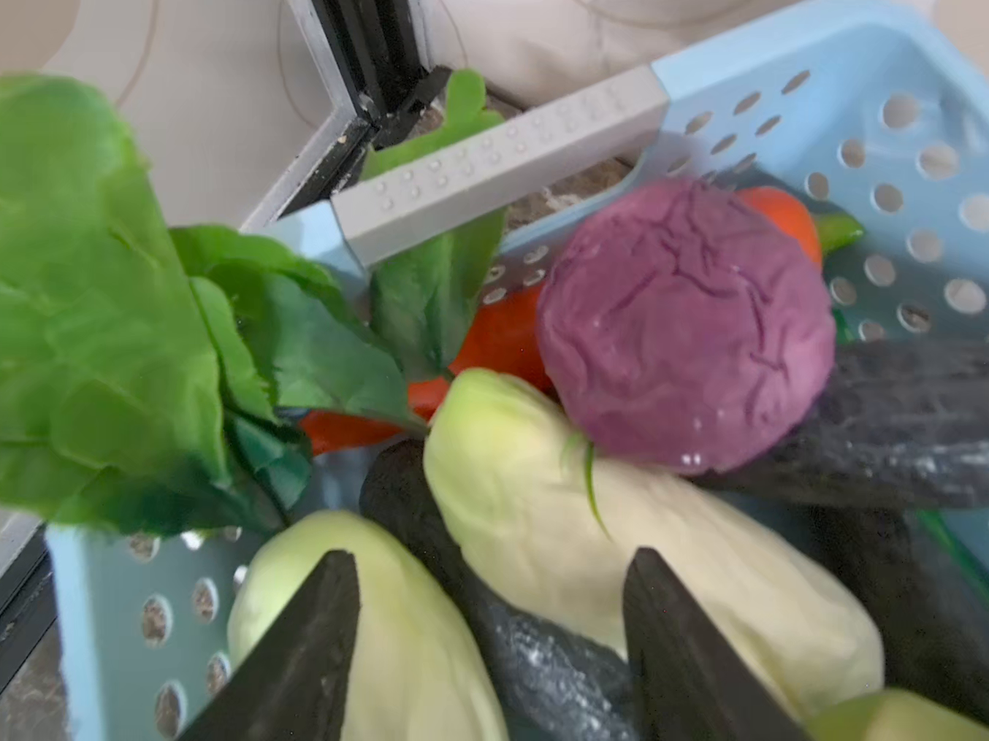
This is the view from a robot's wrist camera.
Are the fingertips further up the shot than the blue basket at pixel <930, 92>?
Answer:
No.
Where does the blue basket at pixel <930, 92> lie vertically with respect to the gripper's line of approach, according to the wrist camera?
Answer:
77 mm up.
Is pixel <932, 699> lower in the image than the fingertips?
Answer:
Yes.
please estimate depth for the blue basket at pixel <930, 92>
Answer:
121 mm.
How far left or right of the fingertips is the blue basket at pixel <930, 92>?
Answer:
112 mm right.
